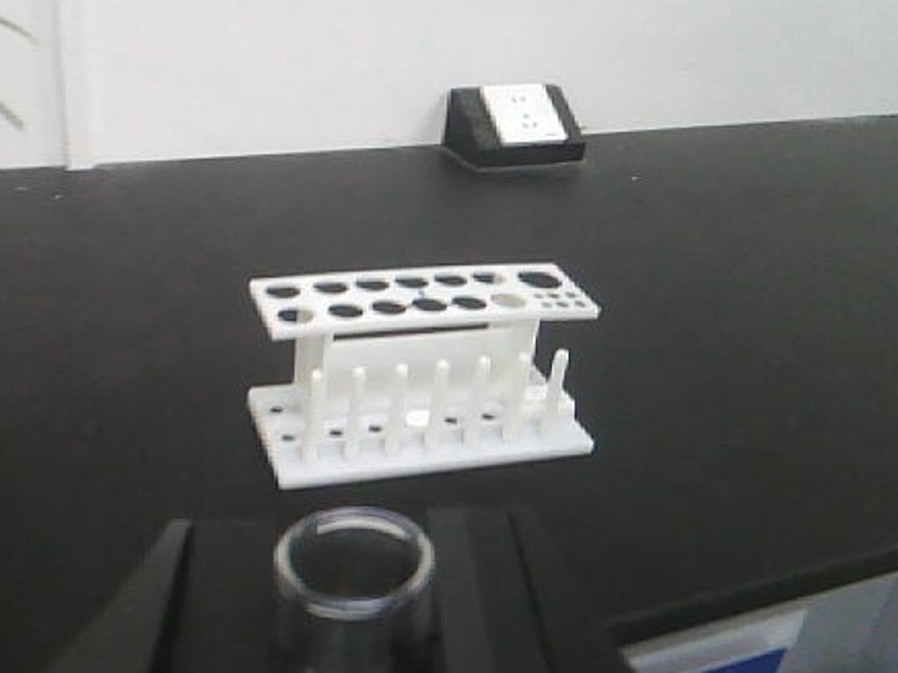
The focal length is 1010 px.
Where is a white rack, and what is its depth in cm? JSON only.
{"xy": [417, 379], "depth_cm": 66.1}
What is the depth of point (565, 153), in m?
1.197
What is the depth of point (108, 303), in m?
0.815
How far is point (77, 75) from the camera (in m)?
1.025
